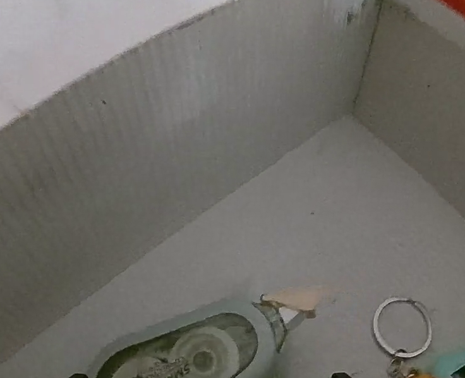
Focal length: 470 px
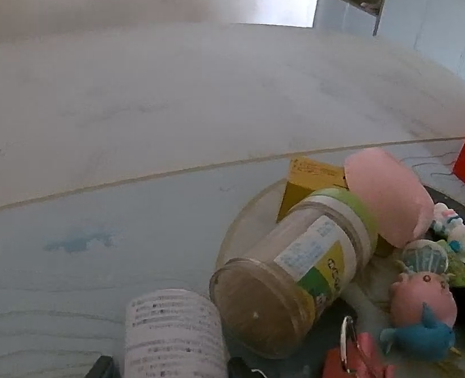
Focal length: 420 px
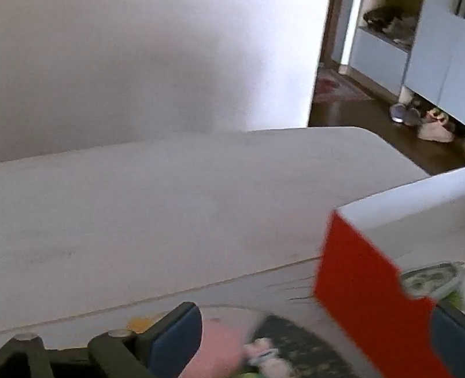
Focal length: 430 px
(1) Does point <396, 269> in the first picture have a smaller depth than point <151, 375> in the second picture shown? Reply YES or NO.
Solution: NO
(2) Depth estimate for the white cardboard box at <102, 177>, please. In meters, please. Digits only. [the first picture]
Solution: 0.18
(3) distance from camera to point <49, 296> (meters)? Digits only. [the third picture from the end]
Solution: 0.19
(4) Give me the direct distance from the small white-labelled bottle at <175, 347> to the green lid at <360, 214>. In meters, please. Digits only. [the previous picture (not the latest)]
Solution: 0.12
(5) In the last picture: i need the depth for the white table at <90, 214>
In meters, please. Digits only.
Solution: 0.48
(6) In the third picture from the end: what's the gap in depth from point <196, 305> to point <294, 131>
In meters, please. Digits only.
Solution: 0.05
